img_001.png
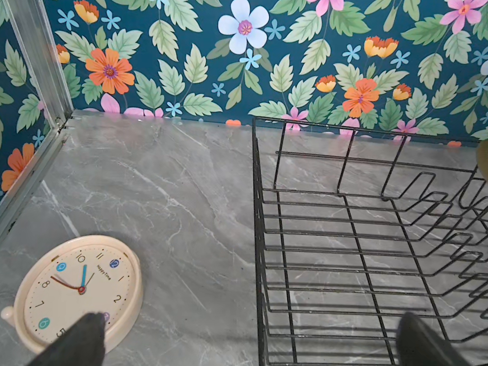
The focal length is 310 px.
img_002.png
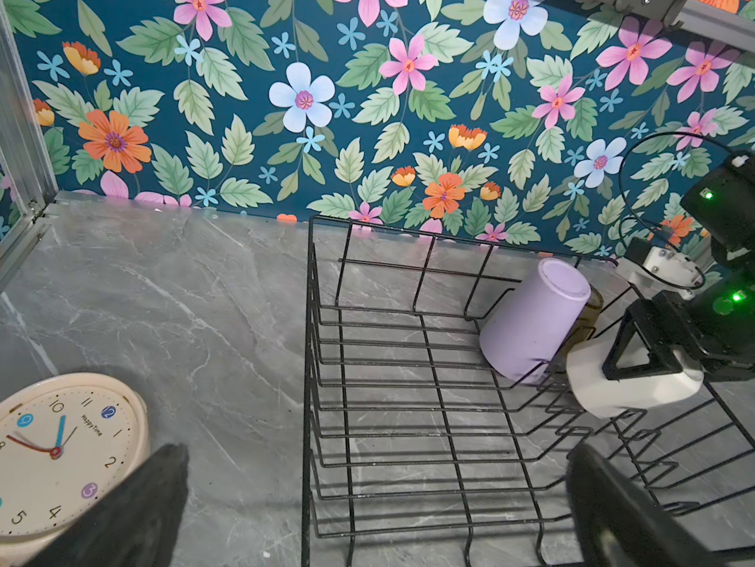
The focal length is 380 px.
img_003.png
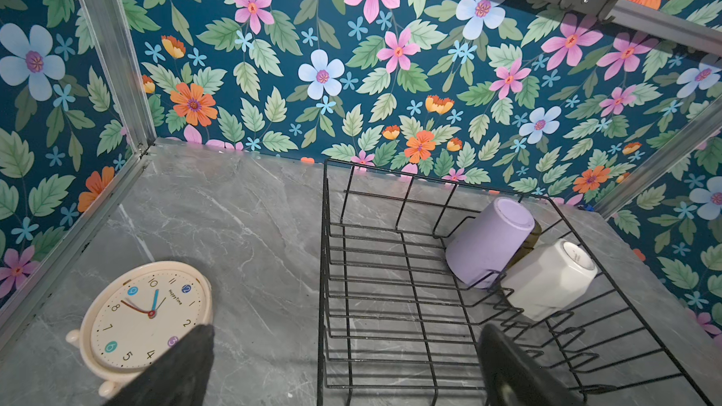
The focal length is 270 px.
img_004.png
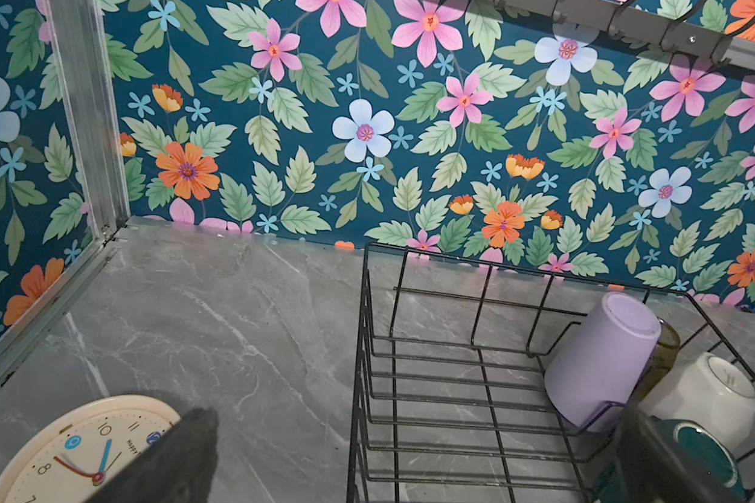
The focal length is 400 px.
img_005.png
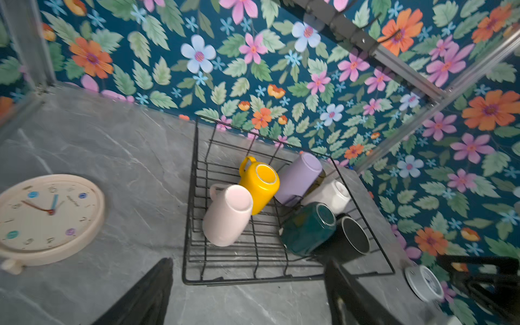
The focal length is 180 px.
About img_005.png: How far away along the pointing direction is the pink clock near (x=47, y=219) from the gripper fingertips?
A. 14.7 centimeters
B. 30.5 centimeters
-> A
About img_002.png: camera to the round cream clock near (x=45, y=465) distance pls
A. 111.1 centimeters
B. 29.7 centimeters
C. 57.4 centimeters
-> B
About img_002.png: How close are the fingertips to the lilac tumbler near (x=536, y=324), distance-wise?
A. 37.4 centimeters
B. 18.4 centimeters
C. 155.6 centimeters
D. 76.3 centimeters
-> A
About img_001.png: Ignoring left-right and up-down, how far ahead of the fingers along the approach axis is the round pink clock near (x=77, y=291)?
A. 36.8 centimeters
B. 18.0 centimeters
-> B
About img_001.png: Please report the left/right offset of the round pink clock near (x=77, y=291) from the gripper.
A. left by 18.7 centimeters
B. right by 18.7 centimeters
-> A
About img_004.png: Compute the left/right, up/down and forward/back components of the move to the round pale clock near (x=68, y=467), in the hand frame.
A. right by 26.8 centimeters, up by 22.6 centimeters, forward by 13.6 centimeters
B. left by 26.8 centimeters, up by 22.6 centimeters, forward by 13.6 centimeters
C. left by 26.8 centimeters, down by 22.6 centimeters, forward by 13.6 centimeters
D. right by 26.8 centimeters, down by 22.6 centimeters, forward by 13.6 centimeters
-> C
